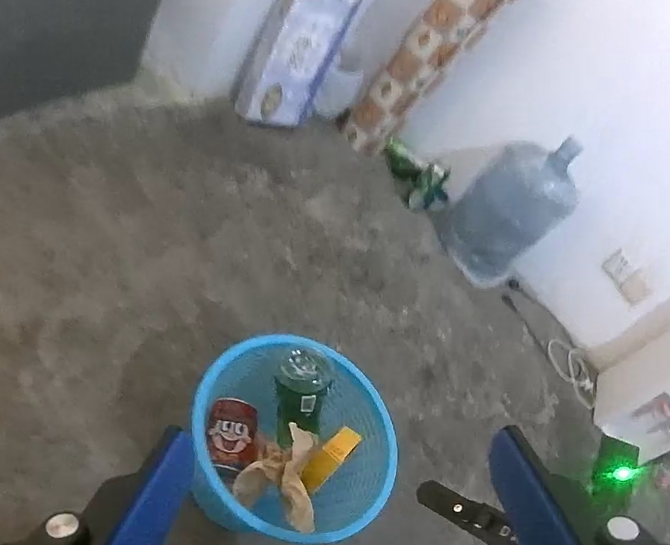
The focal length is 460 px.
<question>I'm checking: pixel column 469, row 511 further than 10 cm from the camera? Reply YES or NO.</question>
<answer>YES</answer>
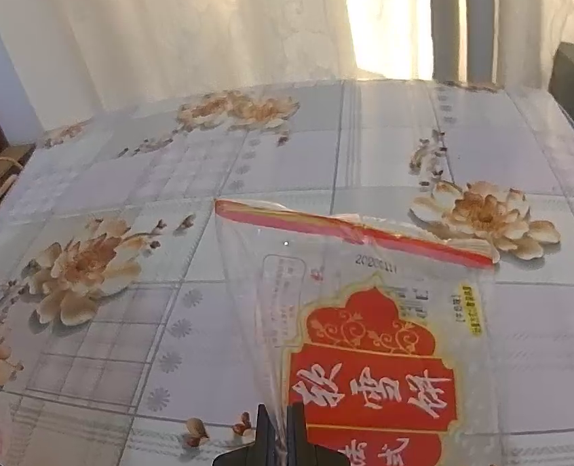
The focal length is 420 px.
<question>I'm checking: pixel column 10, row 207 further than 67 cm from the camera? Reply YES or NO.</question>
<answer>NO</answer>
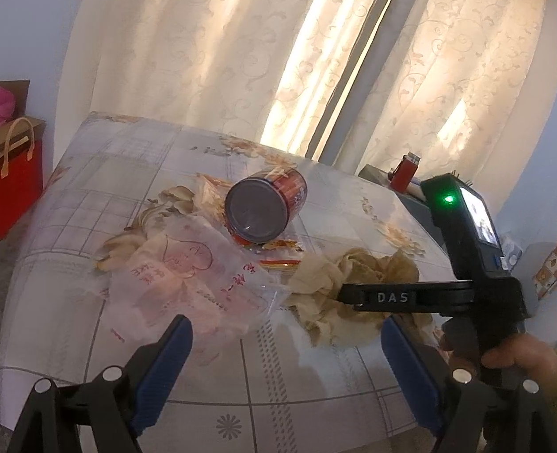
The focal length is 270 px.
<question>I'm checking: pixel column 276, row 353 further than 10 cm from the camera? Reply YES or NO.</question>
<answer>YES</answer>
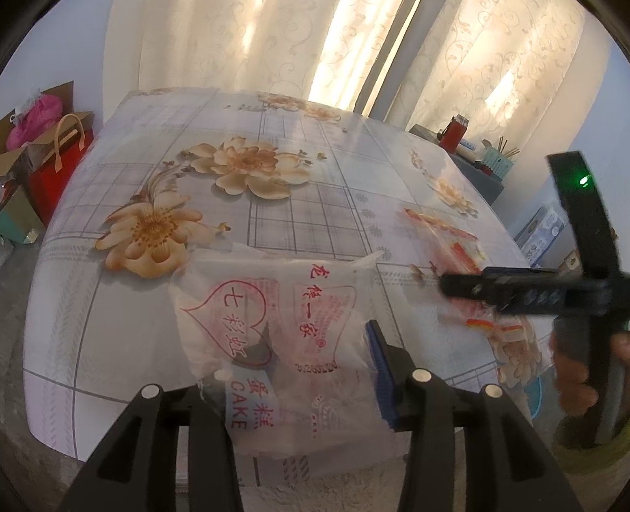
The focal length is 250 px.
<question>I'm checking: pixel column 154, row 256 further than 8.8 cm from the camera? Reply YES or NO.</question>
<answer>YES</answer>
